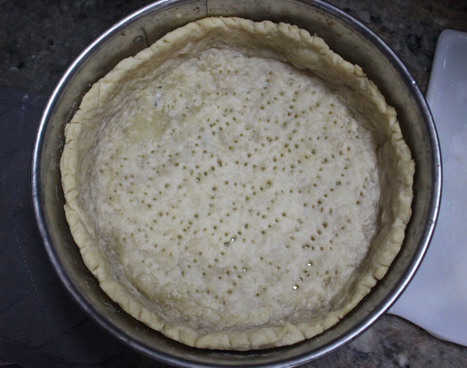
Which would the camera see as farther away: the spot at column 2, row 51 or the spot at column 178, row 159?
the spot at column 2, row 51
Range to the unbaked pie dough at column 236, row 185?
roughly 0.443 m
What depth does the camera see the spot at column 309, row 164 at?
roughly 0.444 m
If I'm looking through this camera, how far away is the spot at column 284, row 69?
roughly 0.462 m
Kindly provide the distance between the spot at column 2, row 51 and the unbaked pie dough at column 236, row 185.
roughly 0.222 m
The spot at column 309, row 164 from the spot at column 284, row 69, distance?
roughly 0.070 m
